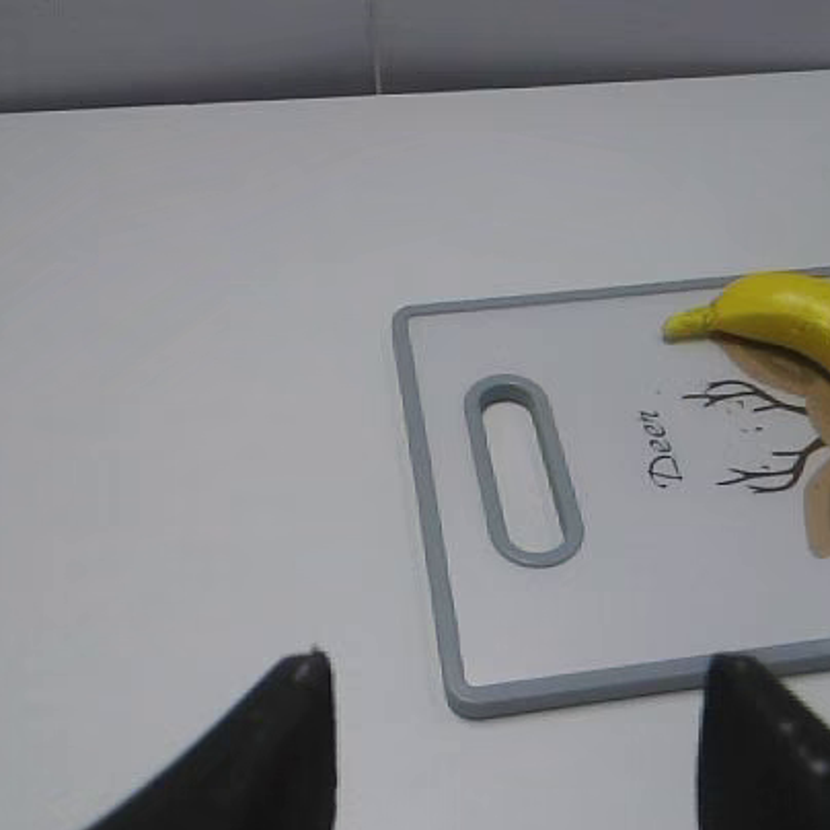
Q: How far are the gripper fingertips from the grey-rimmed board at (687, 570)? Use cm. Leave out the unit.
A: 30.7
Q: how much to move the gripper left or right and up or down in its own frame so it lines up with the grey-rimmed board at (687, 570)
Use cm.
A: 7.5 right, 11.5 down
